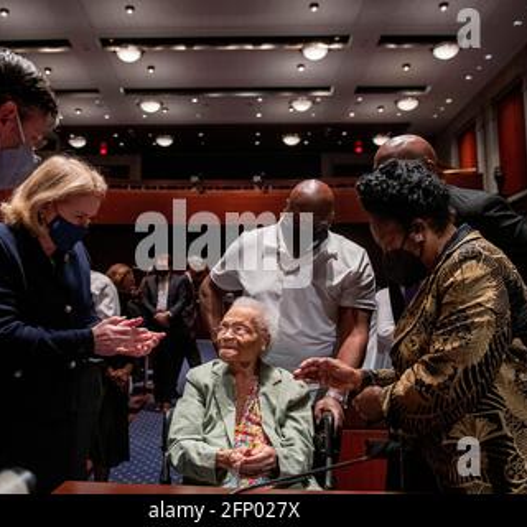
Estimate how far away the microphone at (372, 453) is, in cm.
121.8
